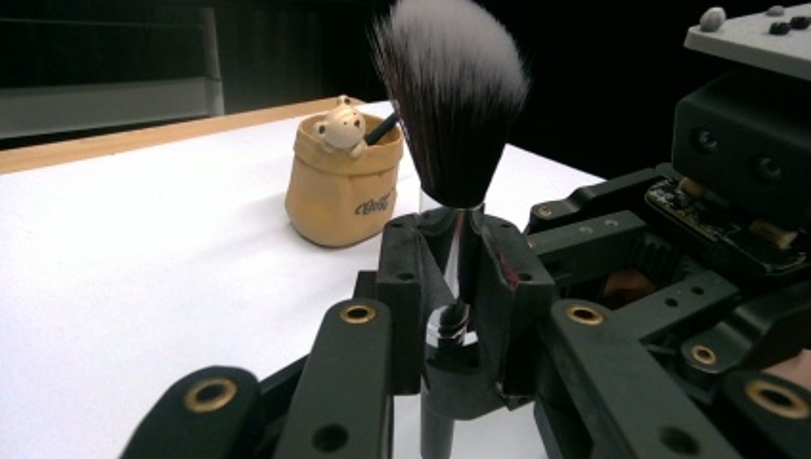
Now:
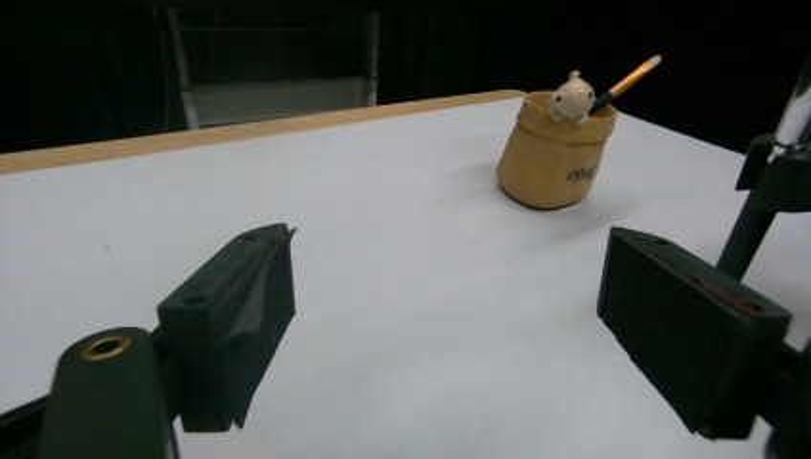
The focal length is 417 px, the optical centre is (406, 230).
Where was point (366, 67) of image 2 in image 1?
[207, 68]
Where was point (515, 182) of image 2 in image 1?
[302, 220]
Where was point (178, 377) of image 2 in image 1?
on the gripper
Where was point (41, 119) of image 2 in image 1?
out of view
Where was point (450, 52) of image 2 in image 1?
[305, 50]
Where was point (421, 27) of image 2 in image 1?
[270, 24]
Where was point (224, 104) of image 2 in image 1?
[21, 112]
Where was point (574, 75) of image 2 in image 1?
[341, 100]
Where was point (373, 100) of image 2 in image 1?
[220, 104]
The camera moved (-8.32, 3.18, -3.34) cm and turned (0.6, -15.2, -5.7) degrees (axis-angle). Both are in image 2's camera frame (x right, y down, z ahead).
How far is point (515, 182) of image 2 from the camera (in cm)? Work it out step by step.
Match in image 1: (302, 220)
Lens distortion: small
Without the rotation = (302, 220) rotated by (-0.6, 15.2, 5.7) degrees = (416, 220)
Shift in x = 416 − 515 = -99 px
Pixels from centre = 416 − 406 = 10 px
Depth = (focal length × move right − pixels from centre × move ahead) ÷ shift = (417 × (-8.32) − 10 × (-3.34)) ÷ (-99) = (-3469.44 − (-33.4)) ÷ (-99) = -3436.04 ÷ (-99) = 34.7 cm
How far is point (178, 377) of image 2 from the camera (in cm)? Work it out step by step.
Match in image 1: it moves with the camera, so can't triangulate
Depth ≈ 6.7 cm
